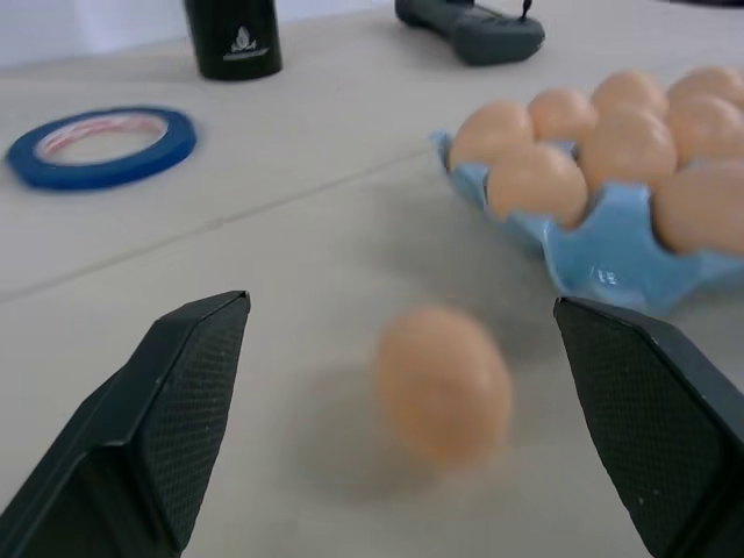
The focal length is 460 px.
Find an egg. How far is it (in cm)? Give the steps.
Pixel: (443, 381)
Opposite edges: (411, 312), (476, 462)
Size in pixels = sqrt((476 - 411)**2 + (462 - 312)**2) = 163 px
Real size ~ 4.3 cm
Distance from the camera = focal length * real size / size in pixels = 460 * 4.3 / 163 = 12.1 cm
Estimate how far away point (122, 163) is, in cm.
27.5
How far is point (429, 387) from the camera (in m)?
0.113
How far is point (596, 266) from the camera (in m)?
0.175
